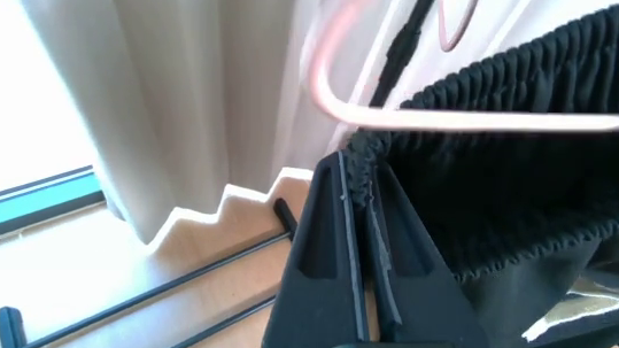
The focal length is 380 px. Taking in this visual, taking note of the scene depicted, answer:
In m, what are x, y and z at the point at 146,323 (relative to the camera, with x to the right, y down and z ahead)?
(-0.442, 0.405, 1.025)

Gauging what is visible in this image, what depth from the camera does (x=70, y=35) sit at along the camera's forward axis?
55.5 cm

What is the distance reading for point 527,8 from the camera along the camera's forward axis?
1.18m

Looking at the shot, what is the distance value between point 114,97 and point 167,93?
3.69 inches

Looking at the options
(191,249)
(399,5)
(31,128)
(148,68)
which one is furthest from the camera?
(191,249)

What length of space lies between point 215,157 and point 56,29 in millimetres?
496

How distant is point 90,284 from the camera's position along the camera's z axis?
3.447 ft

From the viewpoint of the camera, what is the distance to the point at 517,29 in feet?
4.09

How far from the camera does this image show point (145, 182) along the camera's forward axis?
3.019 ft

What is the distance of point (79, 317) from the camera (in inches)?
39.36

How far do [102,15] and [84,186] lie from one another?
0.71 m

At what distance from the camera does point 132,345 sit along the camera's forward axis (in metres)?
0.99

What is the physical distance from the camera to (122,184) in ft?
2.74

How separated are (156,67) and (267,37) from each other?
21.4 cm

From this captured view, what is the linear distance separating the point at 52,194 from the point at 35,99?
323 millimetres

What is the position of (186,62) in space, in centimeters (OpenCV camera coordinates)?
(-21.6, -19.6, 67.3)

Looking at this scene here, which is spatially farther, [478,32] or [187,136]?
[478,32]

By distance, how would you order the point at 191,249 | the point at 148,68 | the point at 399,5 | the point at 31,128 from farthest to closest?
the point at 191,249, the point at 31,128, the point at 399,5, the point at 148,68

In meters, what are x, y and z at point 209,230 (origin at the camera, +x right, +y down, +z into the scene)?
(-0.316, 0.178, 1.201)

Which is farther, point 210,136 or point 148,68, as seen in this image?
point 210,136

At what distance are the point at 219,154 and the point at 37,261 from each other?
0.59 m

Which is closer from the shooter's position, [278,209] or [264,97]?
[264,97]

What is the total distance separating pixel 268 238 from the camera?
1218 millimetres
